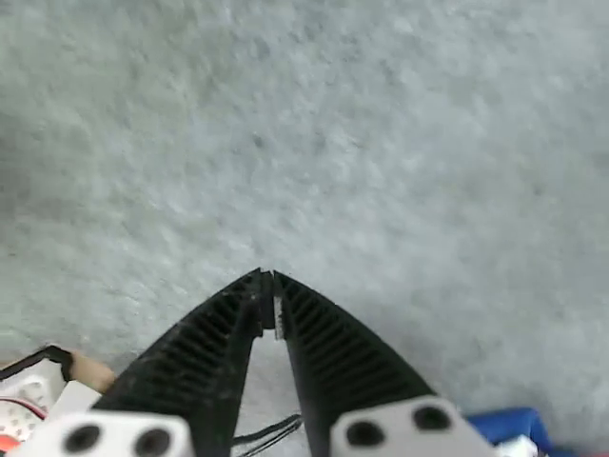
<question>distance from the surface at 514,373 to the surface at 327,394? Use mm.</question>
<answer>About 234 mm.</answer>
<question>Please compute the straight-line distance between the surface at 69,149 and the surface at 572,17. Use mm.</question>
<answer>About 244 mm.</answer>
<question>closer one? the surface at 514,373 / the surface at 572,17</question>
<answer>The surface at 572,17.</answer>
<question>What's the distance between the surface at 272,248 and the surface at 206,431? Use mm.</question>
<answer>About 160 mm.</answer>
